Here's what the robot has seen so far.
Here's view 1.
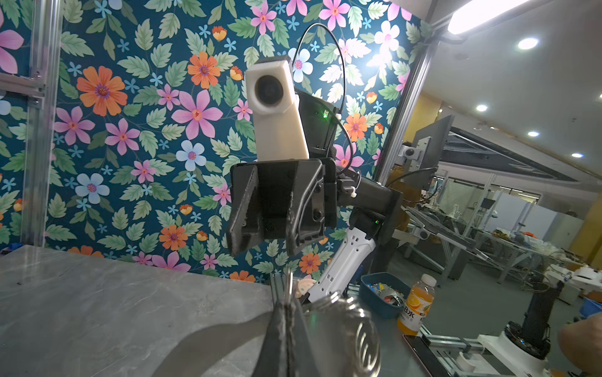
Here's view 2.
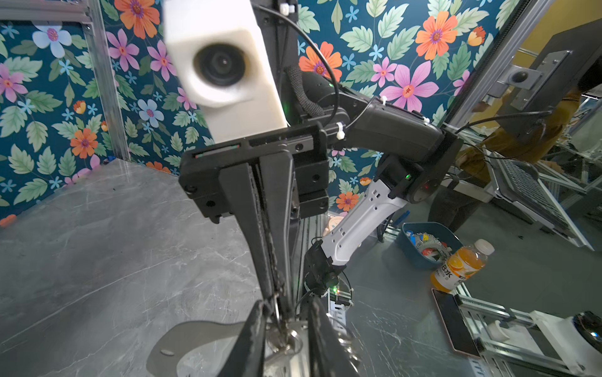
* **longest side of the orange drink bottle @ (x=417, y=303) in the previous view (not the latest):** 20.6 cm
